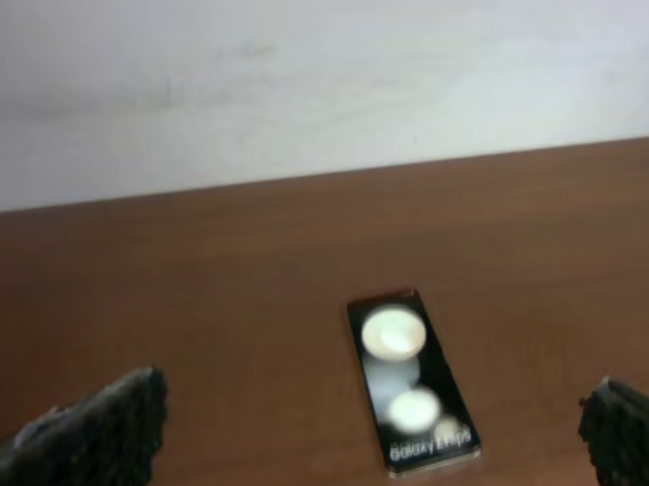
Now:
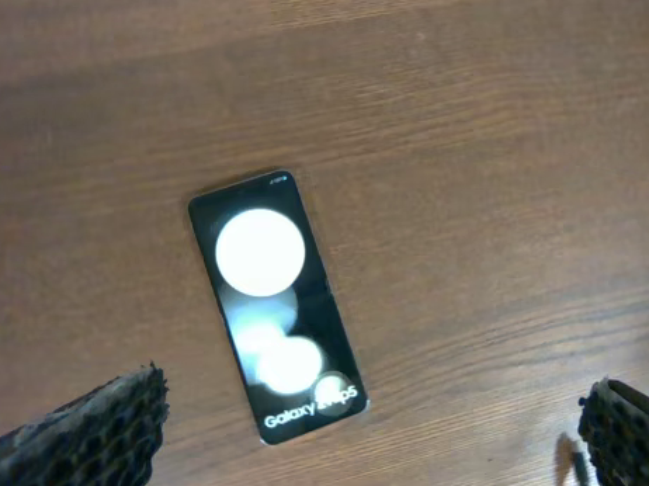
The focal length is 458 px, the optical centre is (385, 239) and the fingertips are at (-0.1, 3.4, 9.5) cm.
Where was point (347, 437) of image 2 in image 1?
[466, 483]
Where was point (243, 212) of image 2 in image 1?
[383, 310]
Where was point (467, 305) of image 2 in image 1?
[561, 382]
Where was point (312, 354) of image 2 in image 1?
[431, 401]
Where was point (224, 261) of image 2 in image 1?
[367, 337]
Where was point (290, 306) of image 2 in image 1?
[414, 368]
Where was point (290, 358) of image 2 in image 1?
[412, 403]
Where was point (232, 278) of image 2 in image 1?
[372, 348]
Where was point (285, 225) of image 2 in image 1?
[412, 318]
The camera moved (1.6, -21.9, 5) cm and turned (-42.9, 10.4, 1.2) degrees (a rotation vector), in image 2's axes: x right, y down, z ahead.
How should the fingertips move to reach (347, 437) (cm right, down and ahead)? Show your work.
Same point in image 1: (466, 483)
Lens distortion: small
With the camera's turn undone = (466, 483) rotated by (42.9, -10.4, -1.2) degrees = (376, 115)
Disparity in y = 115 − 437 = -322 px
Pixels from centre = 115 − 239 = -124 px
Depth = (focal length × move down − pixels from centre × move ahead) ÷ disparity = (458 × (-21.9) − (-124) × 5) ÷ (-322) = (-10030.2 − (-620)) ÷ (-322) = -9410.2 ÷ (-322) = 29.2 cm
Right of the camera = (x − centre x) × depth ÷ focal length = (347 − 385) × 29.2 ÷ 458 = -2.4 cm
Down from the camera = (y − centre y) × depth ÷ focal length = (437 − 239) × 29.2 ÷ 458 = 12.6 cm
From the fingertips = (right, down, depth) − fingertips = (-2.4, 12.6, 29.2) − (-0.1, 3.4, 9.5) = (-2.3, 9.2, 19.7) cm
Is that point where the fingertips would close? no
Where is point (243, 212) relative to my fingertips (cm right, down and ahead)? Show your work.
Same point in image 1: (383, 310)
Lens distortion: small
With the camera's turn undone = (383, 310) rotated by (42.9, -10.4, -1.2) degrees = (283, -74)
Disparity in y = -74 − 212 = -286 px
Pixels from centre = -74 − 239 = -313 px
Depth = (focal length × move down − pixels from centre × move ahead) ÷ disparity = (458 × (-21.9) − (-313) × 5) ÷ (-286) = (-10030.2 − (-1565)) ÷ (-286) = -8465.2 ÷ (-286) = 29.6 cm
Right of the camera = (x − centre x) × depth ÷ focal length = (243 − 385) × 29.6 ÷ 458 = -9.2 cm
Down from the camera = (y − centre y) × depth ÷ focal length = (212 − 239) × 29.6 ÷ 458 = -1.7 cm
From the fingertips = (right, down, depth) − fingertips = (-9.2, -1.7, 29.6) − (-0.1, 3.4, 9.5) = (-9.1, -5.1, 20.1) cm
Is that point where the fingertips would close? no
